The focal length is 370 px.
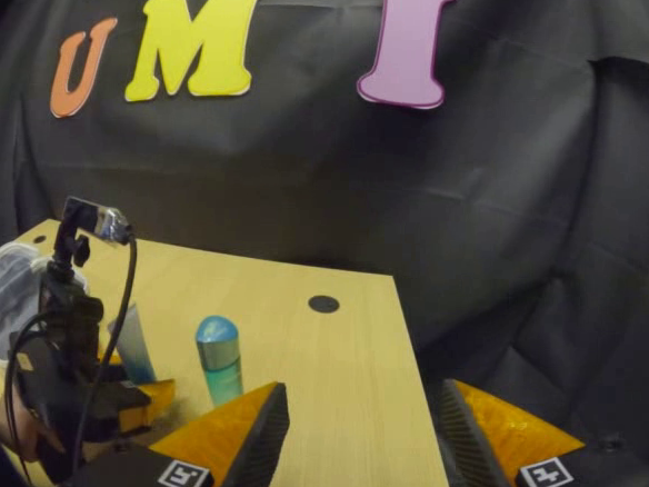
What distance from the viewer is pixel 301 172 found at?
72.1 cm

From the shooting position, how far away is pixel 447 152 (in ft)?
2.251

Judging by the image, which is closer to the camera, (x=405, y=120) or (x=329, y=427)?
(x=329, y=427)

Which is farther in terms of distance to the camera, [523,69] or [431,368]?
[431,368]

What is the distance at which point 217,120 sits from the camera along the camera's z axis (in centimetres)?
69.5

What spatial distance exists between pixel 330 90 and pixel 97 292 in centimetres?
61.4

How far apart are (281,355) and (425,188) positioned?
46.2cm

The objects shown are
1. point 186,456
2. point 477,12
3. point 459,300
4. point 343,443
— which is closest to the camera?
point 186,456

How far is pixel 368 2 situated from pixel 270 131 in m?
0.364

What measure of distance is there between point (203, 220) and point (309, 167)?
0.270 meters

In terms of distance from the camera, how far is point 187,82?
2.226 ft

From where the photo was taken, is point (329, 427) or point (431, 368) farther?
point (431, 368)

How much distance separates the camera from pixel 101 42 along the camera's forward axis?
0.643 metres

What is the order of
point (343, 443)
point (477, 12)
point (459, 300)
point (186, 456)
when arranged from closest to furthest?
point (186, 456)
point (343, 443)
point (477, 12)
point (459, 300)

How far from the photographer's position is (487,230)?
73.6 cm

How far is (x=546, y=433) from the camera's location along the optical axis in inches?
3.31

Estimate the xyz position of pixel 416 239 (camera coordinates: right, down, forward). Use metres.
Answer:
(0.193, -0.012, 0.755)

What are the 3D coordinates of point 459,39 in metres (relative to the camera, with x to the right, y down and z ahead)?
(0.258, -0.477, 0.599)

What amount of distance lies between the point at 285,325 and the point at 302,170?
0.347 m

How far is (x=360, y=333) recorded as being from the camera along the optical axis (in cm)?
56.2

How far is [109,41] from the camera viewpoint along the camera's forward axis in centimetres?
64.5

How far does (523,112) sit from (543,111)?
0.180 feet

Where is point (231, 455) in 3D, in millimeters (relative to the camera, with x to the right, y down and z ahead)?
(-29, 69, 87)
